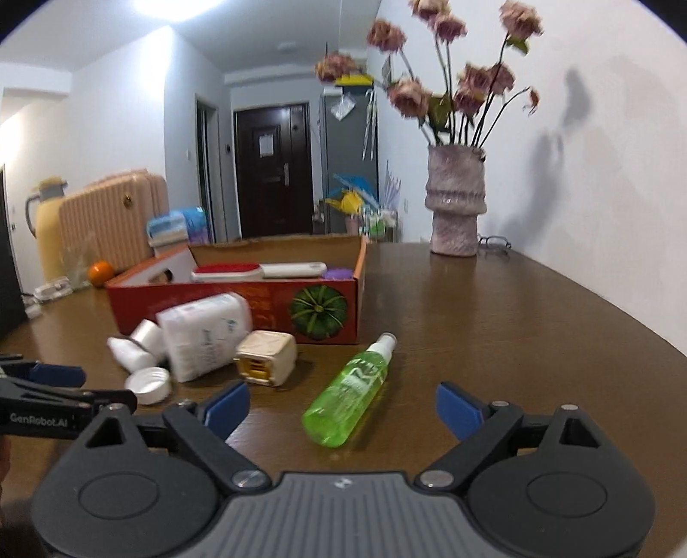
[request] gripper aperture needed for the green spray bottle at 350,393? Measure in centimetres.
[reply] ~3.1 cm
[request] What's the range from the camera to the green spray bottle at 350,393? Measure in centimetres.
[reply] ~20.9 cm
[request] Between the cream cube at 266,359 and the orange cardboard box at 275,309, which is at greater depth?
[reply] the orange cardboard box
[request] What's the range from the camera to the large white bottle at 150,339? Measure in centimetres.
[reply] ~27.0 cm
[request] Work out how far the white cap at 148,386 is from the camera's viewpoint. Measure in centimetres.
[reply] ~23.3 cm
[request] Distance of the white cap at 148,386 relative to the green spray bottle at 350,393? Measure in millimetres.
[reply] ~175 mm
